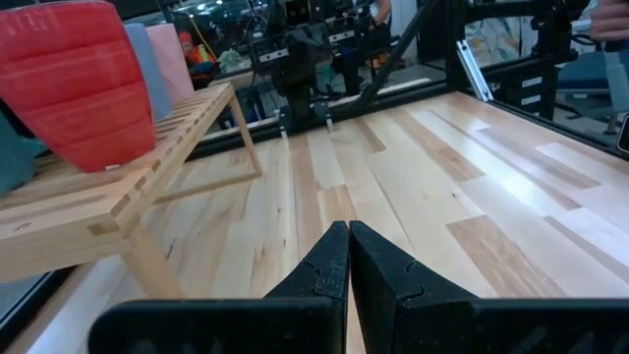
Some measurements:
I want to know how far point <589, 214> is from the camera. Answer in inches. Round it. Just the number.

12

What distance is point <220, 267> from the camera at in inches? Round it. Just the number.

15

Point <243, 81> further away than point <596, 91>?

yep

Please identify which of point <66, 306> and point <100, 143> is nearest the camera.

point <100, 143>

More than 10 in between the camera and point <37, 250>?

nope

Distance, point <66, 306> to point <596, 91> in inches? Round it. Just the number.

73

